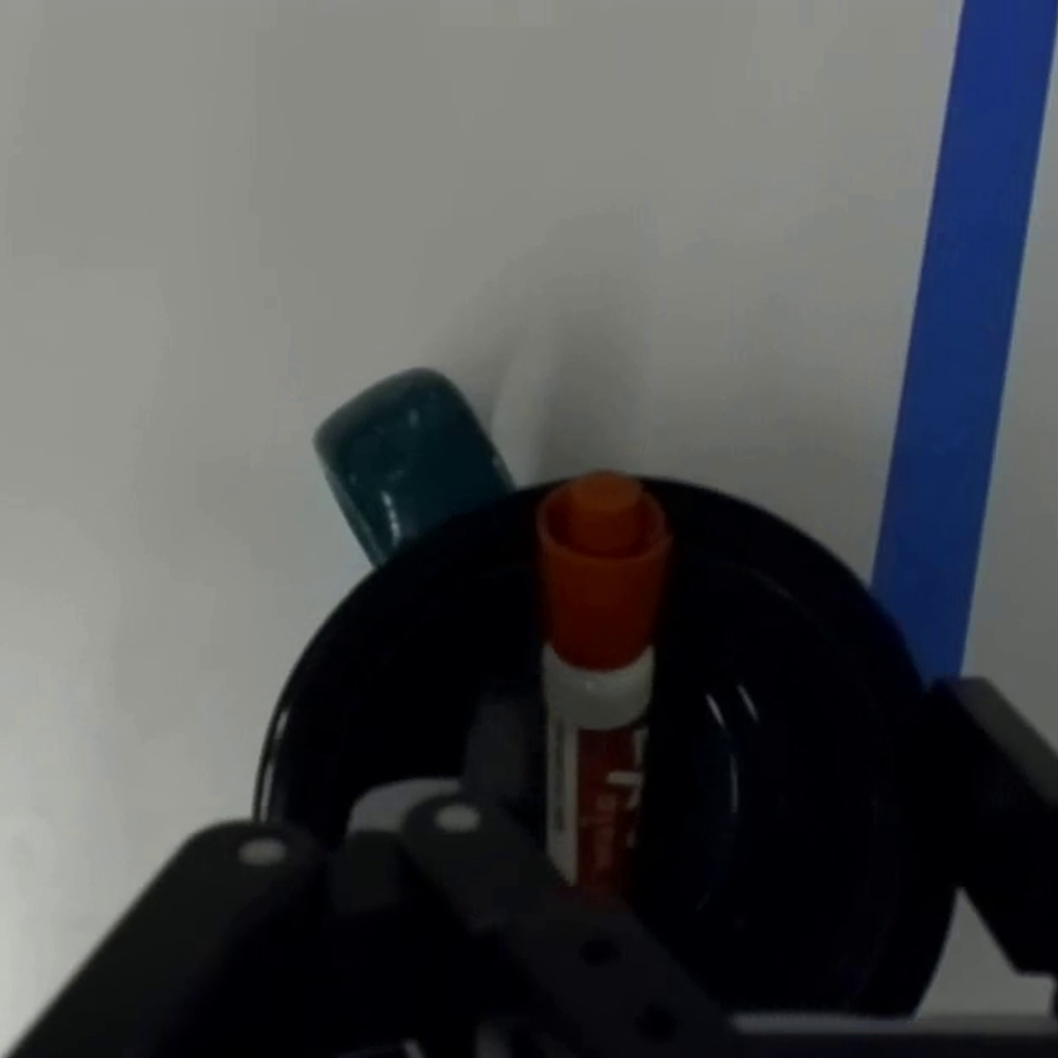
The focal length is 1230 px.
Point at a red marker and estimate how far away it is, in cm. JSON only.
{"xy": [600, 518], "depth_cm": 16.4}
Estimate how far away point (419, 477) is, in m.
0.199
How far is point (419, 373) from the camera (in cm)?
20.9
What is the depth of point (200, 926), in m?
0.105
